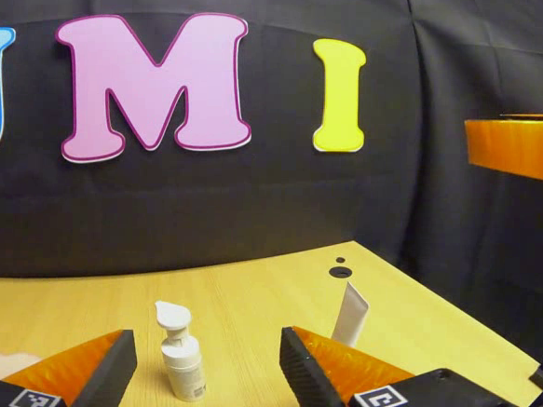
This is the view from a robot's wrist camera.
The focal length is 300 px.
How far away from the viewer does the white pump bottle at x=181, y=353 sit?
281 millimeters
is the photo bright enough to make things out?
yes, it's well lit and things are easy to make out.
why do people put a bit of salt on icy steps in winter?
salt lowers the freezing point of water, so it helps the ice melt and makes the steps less slippery.
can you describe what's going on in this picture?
a gripper with black and orange fingers is pointed at a table with a small white bottle and a thin pale upright object on it. behind the table hangs a dark cloth with big colorful letters on it, including a pink m and a yellow i. another orange piece pokes in from the right edge.
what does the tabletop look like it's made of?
light wood or wood-look laminate
